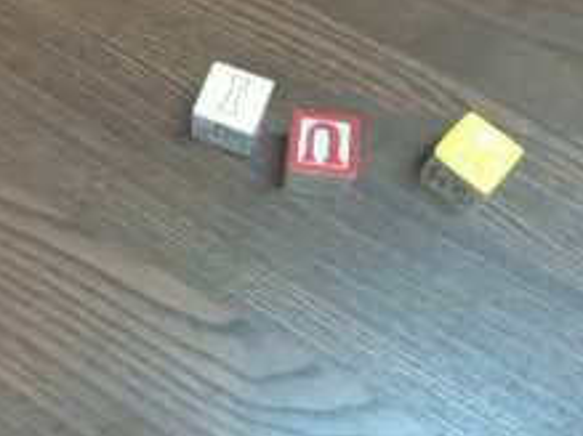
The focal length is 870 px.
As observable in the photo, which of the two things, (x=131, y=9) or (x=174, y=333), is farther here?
(x=131, y=9)

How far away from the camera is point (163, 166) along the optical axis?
0.415 meters

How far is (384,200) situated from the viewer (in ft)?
1.383

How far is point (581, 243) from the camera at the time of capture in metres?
0.425

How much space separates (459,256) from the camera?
41.7cm

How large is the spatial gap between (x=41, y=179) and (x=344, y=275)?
15.1cm

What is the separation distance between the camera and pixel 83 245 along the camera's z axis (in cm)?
39.8

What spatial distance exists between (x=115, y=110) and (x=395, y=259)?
15.2 centimetres

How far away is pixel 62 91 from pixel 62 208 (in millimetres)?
62

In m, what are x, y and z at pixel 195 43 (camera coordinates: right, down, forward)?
(-0.050, -0.089, 0.438)

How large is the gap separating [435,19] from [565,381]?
18.7cm

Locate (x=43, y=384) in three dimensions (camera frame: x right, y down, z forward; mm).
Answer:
(-110, 74, 376)

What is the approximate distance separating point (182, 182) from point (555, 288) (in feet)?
0.584

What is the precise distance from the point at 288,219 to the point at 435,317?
79 millimetres

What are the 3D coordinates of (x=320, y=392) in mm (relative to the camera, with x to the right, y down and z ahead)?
(11, 76, 390)

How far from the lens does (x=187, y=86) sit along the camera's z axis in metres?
0.430

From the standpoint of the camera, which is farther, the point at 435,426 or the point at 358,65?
the point at 358,65

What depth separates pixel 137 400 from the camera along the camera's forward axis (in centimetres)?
37.9

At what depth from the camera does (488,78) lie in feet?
1.472

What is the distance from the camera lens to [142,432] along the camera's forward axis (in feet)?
1.232
